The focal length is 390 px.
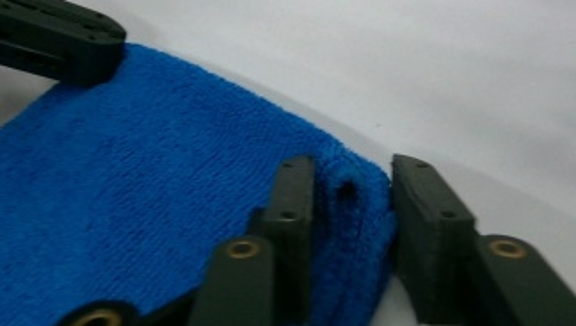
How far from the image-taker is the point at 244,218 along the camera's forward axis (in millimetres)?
98

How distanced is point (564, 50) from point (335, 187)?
0.10 metres

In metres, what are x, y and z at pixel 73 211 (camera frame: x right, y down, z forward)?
(-0.063, 0.014, 0.119)

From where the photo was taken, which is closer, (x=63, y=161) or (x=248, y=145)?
(x=248, y=145)

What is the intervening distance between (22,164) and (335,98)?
111 millimetres

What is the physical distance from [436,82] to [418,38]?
0.071 ft

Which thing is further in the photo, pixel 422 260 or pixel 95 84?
pixel 95 84

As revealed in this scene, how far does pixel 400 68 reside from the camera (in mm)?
134

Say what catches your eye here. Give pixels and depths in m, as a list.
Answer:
- cloth (121, 189): 0.117 m

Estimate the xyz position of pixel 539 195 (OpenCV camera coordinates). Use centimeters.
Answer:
(7.0, 0.9, 10.1)

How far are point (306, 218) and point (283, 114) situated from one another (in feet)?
0.14

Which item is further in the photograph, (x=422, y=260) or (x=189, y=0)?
(x=189, y=0)

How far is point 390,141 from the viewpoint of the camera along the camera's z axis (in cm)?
12.2

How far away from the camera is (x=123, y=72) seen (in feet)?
0.52

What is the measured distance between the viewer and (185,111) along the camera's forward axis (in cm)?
12.7

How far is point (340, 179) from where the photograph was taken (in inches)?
3.33

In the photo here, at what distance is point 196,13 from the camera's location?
18.2 cm

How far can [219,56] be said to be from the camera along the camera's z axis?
164 millimetres
